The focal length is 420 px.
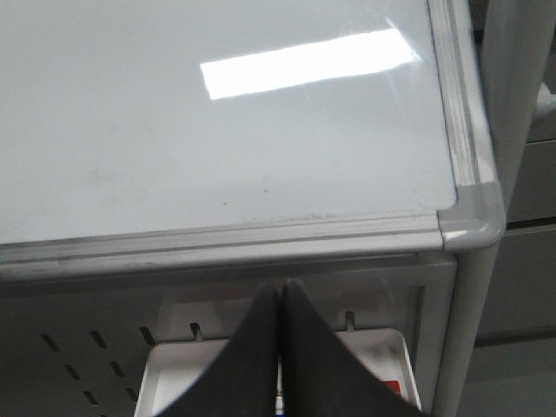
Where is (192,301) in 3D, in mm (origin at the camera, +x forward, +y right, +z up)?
(299, -63, -71)

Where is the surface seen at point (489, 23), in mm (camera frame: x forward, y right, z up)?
(204, 99, 84)

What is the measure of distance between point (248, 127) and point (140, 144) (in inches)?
2.37

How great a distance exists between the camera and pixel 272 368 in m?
0.075

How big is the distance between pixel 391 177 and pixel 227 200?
0.086 m

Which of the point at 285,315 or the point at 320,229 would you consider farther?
the point at 320,229

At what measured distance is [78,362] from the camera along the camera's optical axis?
1.167ft

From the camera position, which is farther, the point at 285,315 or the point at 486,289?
the point at 486,289

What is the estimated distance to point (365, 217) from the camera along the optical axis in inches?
8.39

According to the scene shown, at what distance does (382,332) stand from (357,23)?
0.746 ft

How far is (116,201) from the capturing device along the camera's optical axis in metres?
0.227

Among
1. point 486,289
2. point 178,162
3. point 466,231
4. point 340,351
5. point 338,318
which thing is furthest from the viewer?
point 338,318

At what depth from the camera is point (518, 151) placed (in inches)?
8.56

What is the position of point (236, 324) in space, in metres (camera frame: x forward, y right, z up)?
(0.334, -0.035, -0.098)

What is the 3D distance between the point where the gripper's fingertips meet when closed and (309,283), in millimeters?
165

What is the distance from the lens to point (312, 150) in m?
0.225

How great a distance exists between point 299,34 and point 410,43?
6.1cm

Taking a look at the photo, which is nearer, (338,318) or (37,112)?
(37,112)

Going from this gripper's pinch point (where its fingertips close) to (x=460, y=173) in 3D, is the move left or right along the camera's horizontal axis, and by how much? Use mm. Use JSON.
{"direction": "right", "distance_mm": 88}

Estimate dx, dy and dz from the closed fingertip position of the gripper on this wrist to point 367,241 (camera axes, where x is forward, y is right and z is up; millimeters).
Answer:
(92, 41, 11)

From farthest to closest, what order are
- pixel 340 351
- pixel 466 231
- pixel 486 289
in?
pixel 486 289, pixel 466 231, pixel 340 351

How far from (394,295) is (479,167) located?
11.8 centimetres

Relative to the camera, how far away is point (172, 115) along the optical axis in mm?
235

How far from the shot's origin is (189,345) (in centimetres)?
34.3

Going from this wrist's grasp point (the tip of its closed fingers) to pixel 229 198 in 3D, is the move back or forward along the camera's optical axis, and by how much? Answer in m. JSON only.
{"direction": "forward", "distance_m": 0.106}

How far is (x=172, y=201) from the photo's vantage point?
225 millimetres
